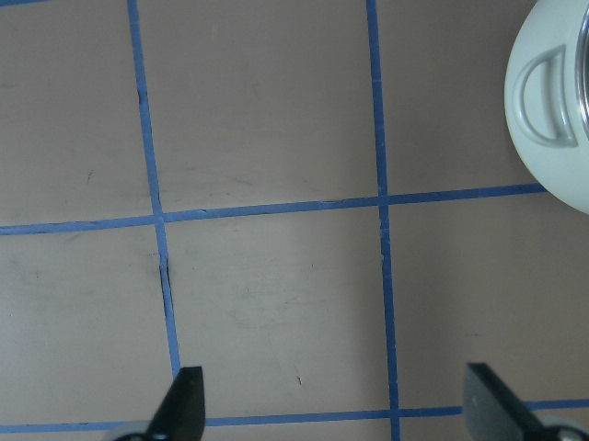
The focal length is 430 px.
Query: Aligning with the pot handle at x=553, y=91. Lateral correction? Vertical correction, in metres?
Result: 0.172 m to the right / 0.136 m up.
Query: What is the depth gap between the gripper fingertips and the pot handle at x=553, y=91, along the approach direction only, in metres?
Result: ~0.158 m.
